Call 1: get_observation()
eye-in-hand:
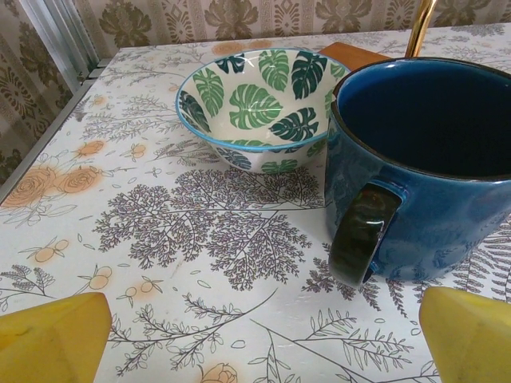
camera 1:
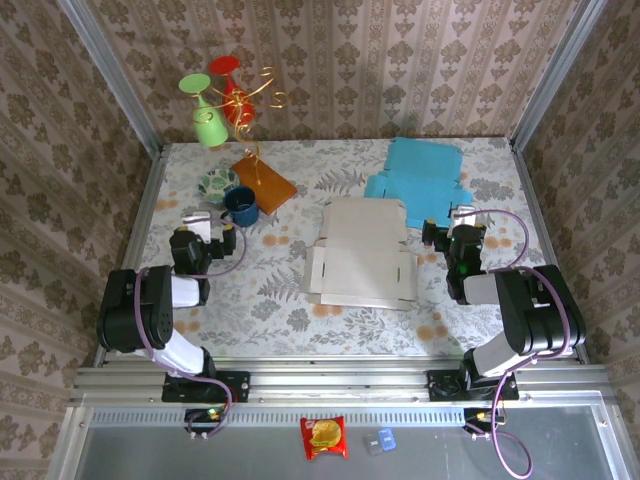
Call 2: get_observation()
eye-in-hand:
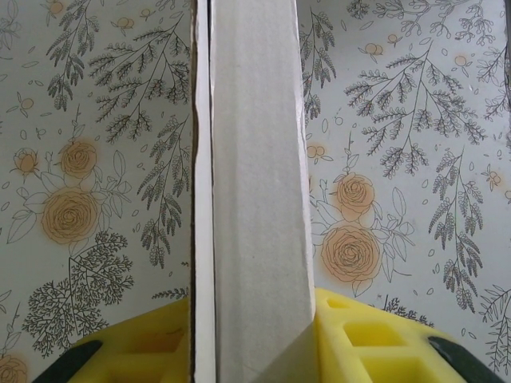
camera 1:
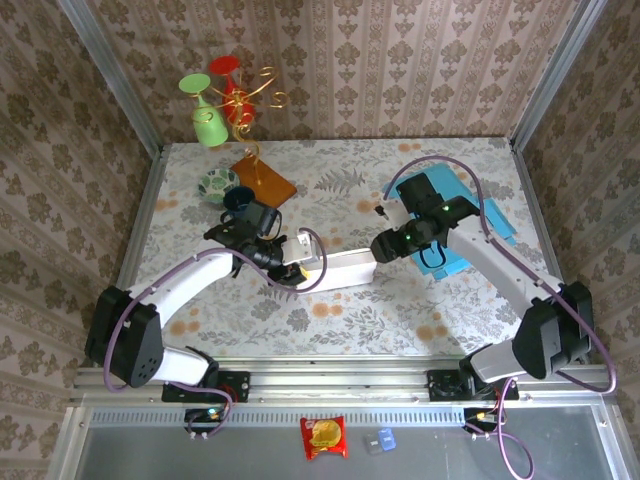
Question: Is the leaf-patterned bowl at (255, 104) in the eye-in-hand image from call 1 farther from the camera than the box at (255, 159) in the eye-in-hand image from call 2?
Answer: yes

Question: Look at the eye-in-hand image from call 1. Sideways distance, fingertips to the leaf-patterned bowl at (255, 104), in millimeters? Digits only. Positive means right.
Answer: -4

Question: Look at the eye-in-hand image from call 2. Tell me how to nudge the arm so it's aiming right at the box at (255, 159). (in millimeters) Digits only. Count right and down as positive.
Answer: (-2, -45)

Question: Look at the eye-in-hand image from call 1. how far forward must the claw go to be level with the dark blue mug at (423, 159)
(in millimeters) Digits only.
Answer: 110

